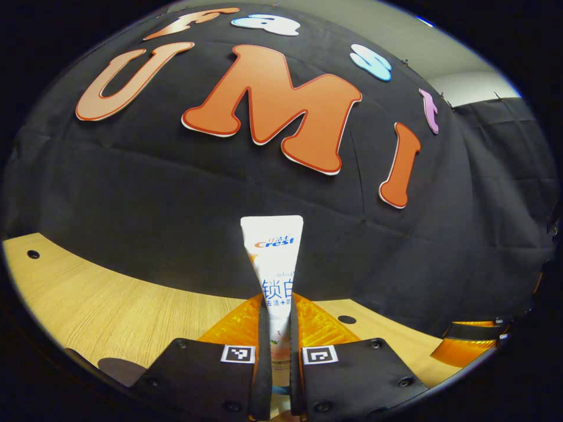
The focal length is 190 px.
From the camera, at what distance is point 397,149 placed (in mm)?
510

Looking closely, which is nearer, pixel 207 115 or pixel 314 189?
pixel 207 115

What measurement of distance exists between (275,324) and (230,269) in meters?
0.372

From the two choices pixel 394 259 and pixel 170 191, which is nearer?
pixel 170 191

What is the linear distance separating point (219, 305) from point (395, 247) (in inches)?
24.97

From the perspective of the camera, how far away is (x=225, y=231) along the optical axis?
0.402 meters

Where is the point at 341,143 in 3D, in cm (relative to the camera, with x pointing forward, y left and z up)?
(44.0, -15.8, 20.0)

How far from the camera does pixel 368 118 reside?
44.8cm

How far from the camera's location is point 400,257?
0.614 meters

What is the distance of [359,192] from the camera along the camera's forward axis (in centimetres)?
49.1

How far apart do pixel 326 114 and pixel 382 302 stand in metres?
0.819

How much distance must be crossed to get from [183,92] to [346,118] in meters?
0.415

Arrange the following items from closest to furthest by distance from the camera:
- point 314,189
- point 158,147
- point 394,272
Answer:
point 158,147, point 314,189, point 394,272

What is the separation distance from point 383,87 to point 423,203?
0.540 metres

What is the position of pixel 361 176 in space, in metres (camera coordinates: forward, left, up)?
(0.481, -0.226, 0.110)

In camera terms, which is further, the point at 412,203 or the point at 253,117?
the point at 412,203

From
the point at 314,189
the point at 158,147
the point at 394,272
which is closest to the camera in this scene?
the point at 158,147

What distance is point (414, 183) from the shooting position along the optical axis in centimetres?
56.8

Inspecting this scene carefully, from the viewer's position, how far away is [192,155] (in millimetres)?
339

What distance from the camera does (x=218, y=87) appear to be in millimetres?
307

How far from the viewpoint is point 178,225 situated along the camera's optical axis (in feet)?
1.192

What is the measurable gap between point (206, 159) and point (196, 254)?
24.6 centimetres

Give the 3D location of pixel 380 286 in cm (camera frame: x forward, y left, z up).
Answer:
(61.1, -40.0, -34.1)
